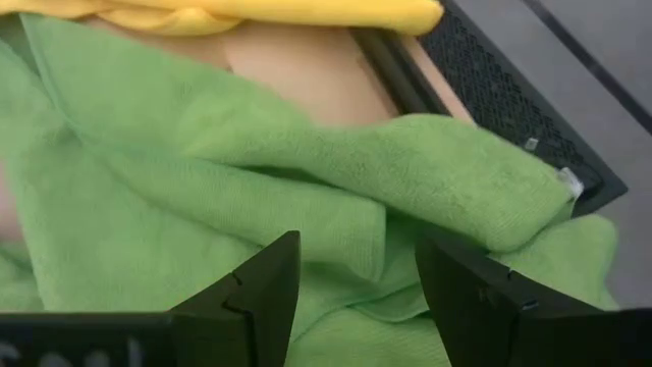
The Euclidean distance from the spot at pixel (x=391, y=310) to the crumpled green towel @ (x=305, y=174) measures 3.0 inches.
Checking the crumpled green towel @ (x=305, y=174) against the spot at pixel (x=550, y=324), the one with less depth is the spot at pixel (x=550, y=324).
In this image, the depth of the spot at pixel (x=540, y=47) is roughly 58.6 inches.
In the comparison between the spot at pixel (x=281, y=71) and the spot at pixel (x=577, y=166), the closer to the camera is the spot at pixel (x=281, y=71).
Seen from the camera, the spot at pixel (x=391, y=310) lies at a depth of 5.9 inches.
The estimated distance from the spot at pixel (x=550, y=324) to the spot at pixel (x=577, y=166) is 23.0 inches.
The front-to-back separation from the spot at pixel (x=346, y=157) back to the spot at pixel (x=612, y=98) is 48.3 inches.
